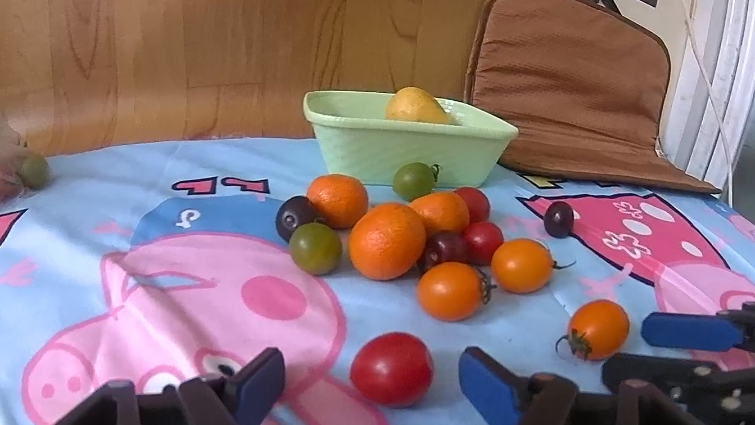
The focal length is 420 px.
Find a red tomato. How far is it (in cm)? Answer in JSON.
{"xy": [392, 367], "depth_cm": 14.1}
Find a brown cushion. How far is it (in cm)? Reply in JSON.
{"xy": [571, 80], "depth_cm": 48.6}
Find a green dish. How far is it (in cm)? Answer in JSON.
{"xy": [369, 142], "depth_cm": 29.0}
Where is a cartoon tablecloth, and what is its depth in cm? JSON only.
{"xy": [87, 221], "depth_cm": 23.5}
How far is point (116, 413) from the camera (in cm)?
7.8
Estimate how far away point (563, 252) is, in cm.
25.9
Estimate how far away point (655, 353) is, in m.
0.182
